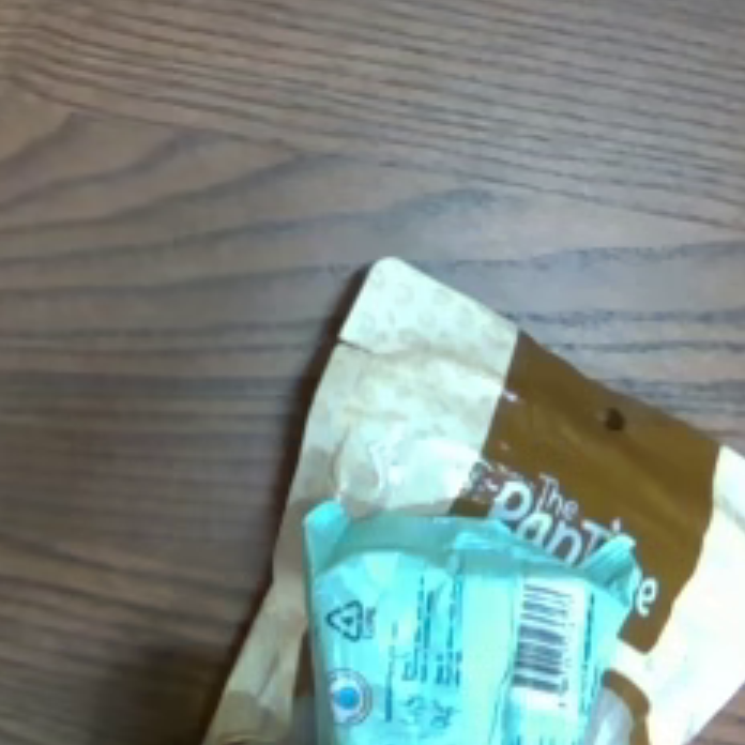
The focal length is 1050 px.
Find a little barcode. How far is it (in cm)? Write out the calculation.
Pixel: (550, 627)
Opposite edges: (539, 696), (553, 588)
Apparent span = sqrt((553 - 539)^2 + (696 - 588)^2) = 109 px
Physical span: about 2.5 cm
Distance from the camera = focal length * physical span / apparent span = 1050 * 2.5 / 109 = 24.1 cm
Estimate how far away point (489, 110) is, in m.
0.297
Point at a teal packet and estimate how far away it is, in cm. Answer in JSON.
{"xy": [464, 627], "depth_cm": 24.3}
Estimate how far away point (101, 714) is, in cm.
29.8
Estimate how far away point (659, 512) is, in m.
0.273
